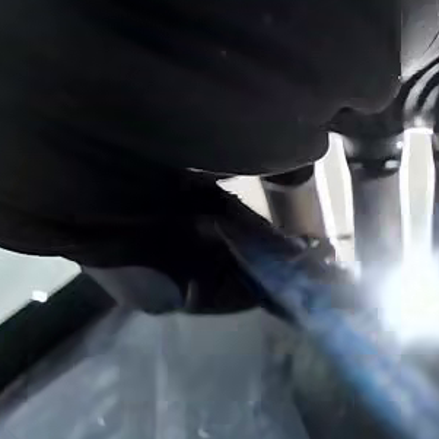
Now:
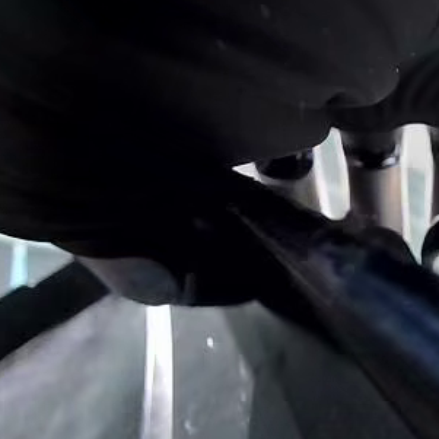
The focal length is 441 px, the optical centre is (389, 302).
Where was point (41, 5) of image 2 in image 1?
on the gripper
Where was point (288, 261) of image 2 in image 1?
on the gripper
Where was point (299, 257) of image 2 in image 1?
on the gripper
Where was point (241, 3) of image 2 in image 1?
on the gripper
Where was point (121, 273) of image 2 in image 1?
on the gripper
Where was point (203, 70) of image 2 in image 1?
on the gripper
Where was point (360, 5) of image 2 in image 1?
on the gripper
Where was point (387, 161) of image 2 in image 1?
on the gripper
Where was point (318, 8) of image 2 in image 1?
on the gripper
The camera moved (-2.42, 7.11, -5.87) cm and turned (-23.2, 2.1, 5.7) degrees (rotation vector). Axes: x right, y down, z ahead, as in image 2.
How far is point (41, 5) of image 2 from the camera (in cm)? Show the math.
Same point in image 1: it moves with the camera, so can't triangulate
Estimated depth ~ 3.9 cm
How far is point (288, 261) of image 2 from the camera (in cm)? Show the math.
Same point in image 1: it moves with the camera, so can't triangulate
Estimated depth ~ 7.2 cm
